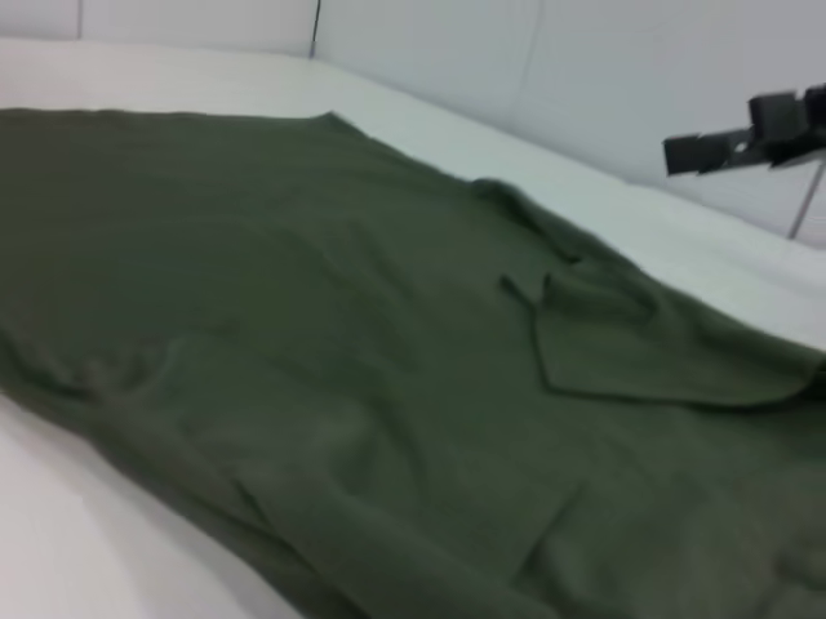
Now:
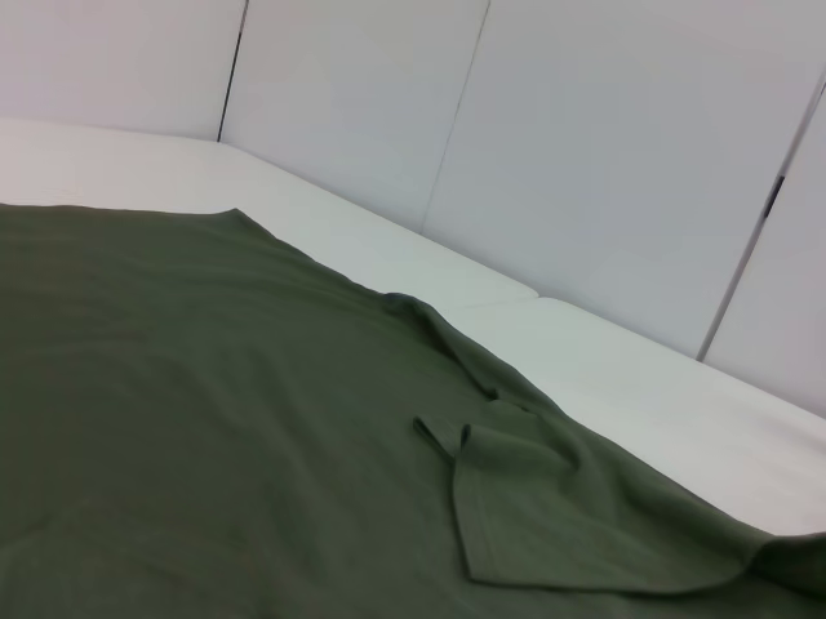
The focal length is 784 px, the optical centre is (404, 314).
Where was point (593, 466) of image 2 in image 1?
[668, 311]
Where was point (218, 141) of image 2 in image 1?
[311, 57]
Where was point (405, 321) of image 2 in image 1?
[492, 202]
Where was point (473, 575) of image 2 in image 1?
[551, 385]
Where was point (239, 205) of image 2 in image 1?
[334, 109]
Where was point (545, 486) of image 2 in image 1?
[622, 328]
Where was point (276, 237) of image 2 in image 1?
[369, 136]
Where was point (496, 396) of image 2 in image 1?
[578, 260]
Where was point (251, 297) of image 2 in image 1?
[349, 183]
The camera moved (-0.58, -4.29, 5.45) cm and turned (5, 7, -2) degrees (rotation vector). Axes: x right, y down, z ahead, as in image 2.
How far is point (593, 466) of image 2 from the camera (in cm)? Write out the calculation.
In image 1: (668, 311)
Lens distortion: small
With the camera's turn undone = (668, 311) rotated by (-5, -7, 2) degrees = (565, 386)
Parallax in y = 386 - 466 = -80 px
Pixels from centre = 386 - 314 = 72 px
Depth = (focal length * move down - pixels from centre * move ahead) / parallax = (784 * (-4.29) - 72 * 5.45) / (-80) = (-3363.36 - 392.4) / (-80) = -3755.76 / (-80) = 46.9 cm
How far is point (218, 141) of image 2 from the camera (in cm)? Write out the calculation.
In image 1: (311, 57)
Lens distortion: small
With the camera's turn undone = (311, 57) rotated by (-5, -7, 2) degrees = (223, 122)
Parallax in y = 122 - 141 = -19 px
Pixels from centre = 122 - 314 = -192 px
Depth = (focal length * move down - pixels from centre * move ahead) / parallax = (784 * (-4.29) - (-192) * 5.45) / (-19) = (-3363.36 - (-1046.4)) / (-19) = -2316.96 / (-19) = 121.9 cm
